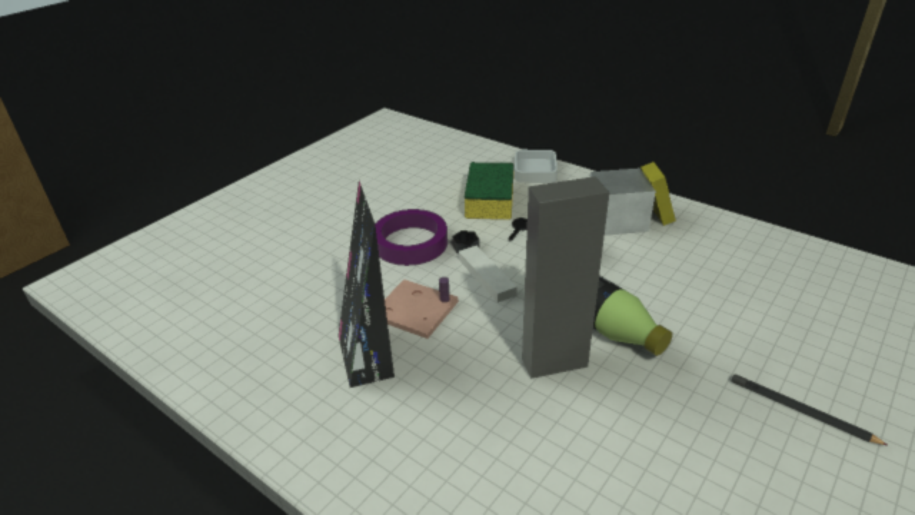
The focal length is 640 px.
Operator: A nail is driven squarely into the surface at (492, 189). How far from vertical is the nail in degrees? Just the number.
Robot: 1
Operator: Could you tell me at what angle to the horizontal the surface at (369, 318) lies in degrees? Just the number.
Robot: 90
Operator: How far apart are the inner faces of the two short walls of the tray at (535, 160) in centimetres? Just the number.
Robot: 7
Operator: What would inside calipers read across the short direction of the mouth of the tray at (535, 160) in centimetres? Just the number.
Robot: 6
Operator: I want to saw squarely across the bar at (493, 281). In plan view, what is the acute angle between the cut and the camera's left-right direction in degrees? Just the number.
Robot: 26
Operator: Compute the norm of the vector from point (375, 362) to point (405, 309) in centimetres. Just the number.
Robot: 11
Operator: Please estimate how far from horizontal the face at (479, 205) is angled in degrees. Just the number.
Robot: 89
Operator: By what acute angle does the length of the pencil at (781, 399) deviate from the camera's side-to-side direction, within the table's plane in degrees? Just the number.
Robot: 38
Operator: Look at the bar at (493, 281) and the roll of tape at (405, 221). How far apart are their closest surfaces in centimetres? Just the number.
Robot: 3
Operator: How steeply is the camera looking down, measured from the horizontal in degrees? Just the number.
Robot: 36
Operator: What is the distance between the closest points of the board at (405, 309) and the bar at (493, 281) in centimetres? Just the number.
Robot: 4
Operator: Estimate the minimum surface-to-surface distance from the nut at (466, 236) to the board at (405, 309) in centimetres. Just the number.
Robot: 9
